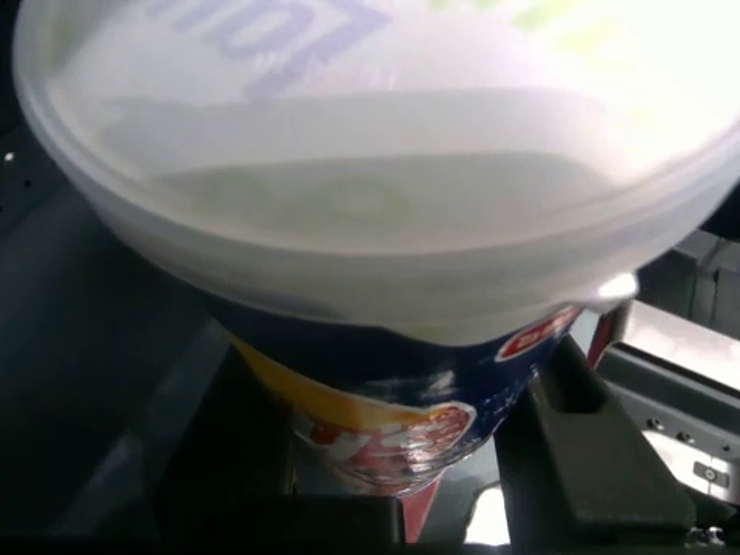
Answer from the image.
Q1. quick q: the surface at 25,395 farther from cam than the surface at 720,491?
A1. No.

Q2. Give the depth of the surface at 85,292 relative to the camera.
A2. Roughly 30.2 centimeters.

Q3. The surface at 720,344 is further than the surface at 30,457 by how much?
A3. 22.6 centimeters behind.

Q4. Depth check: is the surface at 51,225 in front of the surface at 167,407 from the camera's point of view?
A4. No.

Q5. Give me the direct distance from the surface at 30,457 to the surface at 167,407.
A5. About 6.9 centimeters.

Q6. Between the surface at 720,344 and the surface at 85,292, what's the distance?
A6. Around 52.3 centimeters.

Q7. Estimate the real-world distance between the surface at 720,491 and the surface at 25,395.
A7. 50.7 centimeters or so.

